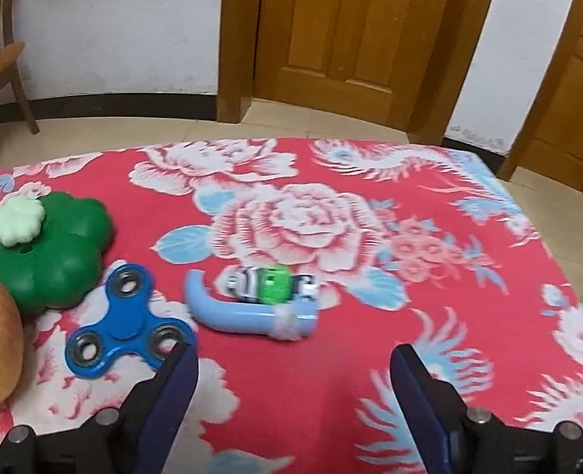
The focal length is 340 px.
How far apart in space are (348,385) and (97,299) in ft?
0.48

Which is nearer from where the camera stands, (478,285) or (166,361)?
(166,361)

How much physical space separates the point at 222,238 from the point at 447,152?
261mm

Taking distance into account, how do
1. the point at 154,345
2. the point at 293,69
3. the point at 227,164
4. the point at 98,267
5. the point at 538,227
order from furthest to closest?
the point at 293,69 > the point at 538,227 > the point at 227,164 > the point at 98,267 > the point at 154,345

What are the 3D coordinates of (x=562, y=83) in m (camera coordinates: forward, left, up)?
(1.161, -1.346, 0.807)

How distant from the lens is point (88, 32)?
1089 mm

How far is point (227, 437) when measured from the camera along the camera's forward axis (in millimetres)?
130

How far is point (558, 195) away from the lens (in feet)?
4.78

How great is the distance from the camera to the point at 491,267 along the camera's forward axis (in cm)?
22.1

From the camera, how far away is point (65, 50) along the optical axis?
1139 mm

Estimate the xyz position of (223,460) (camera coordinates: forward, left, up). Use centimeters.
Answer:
(12.3, 3.1, -9.7)

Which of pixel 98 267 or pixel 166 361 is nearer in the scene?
pixel 166 361

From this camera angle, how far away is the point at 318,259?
20.9cm

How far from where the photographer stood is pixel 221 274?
194mm

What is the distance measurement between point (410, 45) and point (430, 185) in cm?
132.8

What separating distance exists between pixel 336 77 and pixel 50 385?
1594 millimetres

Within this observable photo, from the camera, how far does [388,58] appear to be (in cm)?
133.1

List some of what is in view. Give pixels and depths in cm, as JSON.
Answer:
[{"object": "green clover-shaped box", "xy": [60, 260], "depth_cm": 15.8}, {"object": "blue fidget spinner", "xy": [126, 331], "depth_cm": 15.0}, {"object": "red flowered tablecloth", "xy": [313, 425], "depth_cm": 13.9}, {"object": "light blue curved tube", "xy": [247, 320], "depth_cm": 15.8}, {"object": "pale lid", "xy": [19, 221], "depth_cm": 15.5}]
